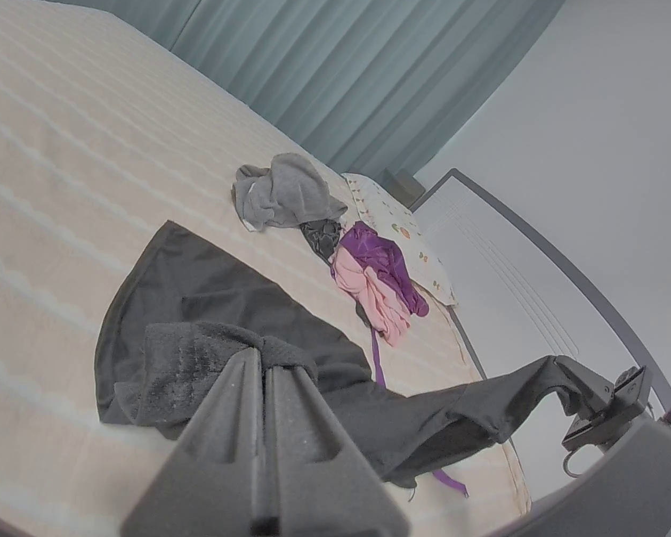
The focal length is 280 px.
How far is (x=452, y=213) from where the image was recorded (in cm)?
132.7

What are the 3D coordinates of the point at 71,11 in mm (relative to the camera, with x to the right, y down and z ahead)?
(-903, -904, 408)

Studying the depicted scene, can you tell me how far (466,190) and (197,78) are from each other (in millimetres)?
1361

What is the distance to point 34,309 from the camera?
0.14 meters

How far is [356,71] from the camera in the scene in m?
1.33

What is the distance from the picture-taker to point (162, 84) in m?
0.57

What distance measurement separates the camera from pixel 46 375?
13.1 centimetres

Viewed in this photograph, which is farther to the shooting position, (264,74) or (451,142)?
(451,142)

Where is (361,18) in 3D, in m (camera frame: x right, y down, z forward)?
(0.224, -1.317, 1.145)

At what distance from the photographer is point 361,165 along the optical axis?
5.643ft

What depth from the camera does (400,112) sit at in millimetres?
1525

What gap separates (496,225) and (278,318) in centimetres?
108.9

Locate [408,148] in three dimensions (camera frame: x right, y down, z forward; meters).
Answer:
(0.492, -0.741, 1.676)

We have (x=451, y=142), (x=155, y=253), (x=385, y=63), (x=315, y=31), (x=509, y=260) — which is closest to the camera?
(x=155, y=253)

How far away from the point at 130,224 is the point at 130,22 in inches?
68.07

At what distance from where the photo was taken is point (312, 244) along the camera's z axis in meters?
0.61

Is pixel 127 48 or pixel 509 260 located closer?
pixel 127 48

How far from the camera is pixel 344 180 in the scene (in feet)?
4.55

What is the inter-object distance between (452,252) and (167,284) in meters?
1.19

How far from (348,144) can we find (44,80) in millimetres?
1580

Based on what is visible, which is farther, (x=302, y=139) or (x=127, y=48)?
(x=302, y=139)

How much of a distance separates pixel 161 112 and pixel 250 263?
17.22 inches

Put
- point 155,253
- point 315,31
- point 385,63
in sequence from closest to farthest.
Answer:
point 155,253 < point 315,31 < point 385,63
